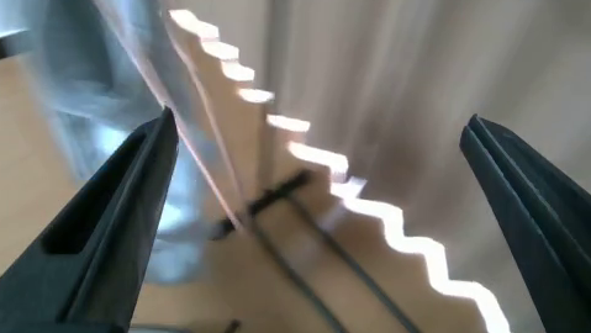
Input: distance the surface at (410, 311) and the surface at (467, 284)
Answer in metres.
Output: 0.181 metres
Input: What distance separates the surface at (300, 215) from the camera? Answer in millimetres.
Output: 1223 millimetres
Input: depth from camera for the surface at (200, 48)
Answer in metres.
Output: 1.606 metres
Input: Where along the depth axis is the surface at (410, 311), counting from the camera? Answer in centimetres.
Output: 107.4 centimetres
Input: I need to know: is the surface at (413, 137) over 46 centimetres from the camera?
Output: yes
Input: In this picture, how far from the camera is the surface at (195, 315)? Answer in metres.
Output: 1.070 metres
